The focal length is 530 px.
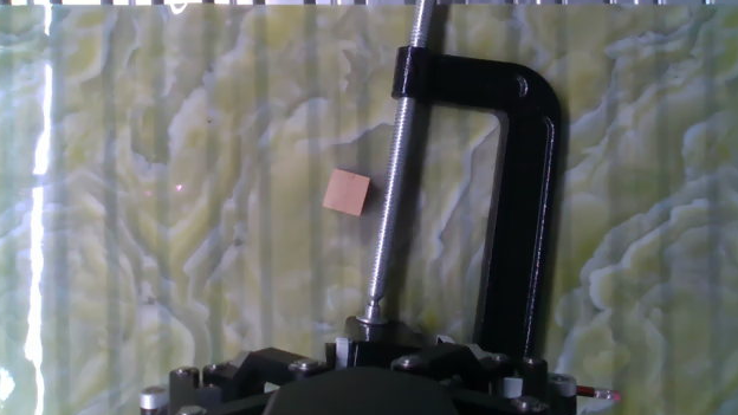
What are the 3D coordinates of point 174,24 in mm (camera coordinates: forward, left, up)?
(417, 152, 143)

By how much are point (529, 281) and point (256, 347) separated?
0.218 m

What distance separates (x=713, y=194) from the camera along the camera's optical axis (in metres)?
0.428

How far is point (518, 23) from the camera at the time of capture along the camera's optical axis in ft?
1.390

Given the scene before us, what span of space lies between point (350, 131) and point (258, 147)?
7.4cm

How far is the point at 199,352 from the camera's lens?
16.55 inches

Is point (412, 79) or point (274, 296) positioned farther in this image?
point (274, 296)

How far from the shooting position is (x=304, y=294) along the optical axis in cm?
42.3

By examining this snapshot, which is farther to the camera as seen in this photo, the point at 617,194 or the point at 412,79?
the point at 617,194

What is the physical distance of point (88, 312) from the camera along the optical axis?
41.8 centimetres

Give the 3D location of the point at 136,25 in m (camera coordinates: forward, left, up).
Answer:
(0.416, 0.181, 0.142)

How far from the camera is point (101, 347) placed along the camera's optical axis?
0.419 m

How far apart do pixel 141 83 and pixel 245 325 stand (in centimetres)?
20.6

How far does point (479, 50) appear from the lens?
42.3cm

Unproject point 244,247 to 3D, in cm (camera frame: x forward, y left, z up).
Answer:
(42.1, 9.8, -3.2)

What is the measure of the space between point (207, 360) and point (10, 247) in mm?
176

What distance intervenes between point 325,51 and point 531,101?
0.165m

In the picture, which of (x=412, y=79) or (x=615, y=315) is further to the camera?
(x=615, y=315)

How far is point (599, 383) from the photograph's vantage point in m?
0.428

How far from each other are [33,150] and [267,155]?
0.592 feet

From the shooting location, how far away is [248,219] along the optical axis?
421 millimetres
